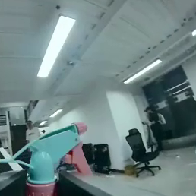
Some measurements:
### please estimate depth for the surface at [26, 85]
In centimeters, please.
Approximately 280.6 cm

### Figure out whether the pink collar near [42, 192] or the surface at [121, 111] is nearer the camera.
The pink collar near [42, 192]

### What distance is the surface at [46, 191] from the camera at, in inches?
Approximately 2.9 in

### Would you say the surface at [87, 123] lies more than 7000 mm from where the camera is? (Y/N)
N

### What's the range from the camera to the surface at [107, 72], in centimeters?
Approximately 371.0 cm

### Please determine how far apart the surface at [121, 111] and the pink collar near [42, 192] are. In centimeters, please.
Approximately 376.2 cm

